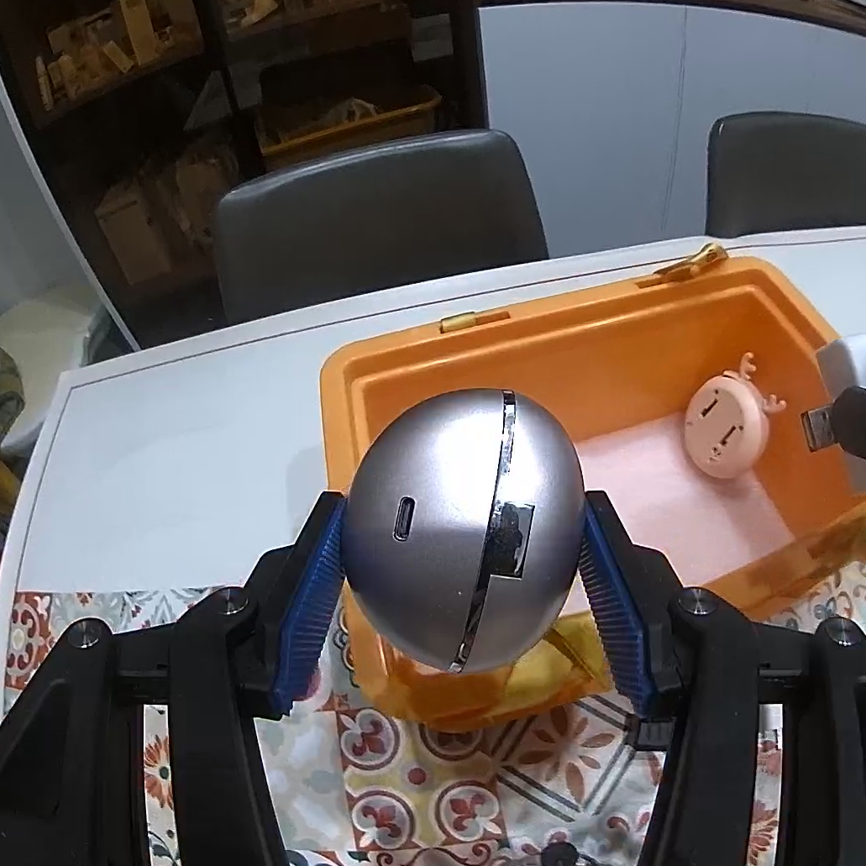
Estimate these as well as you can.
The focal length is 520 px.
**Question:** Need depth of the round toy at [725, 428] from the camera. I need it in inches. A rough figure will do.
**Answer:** 13 inches

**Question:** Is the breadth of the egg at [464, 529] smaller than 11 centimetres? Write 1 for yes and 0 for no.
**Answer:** 1

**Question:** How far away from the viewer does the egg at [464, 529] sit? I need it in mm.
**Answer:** 93 millimetres

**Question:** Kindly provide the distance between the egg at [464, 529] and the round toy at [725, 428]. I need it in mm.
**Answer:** 288 millimetres

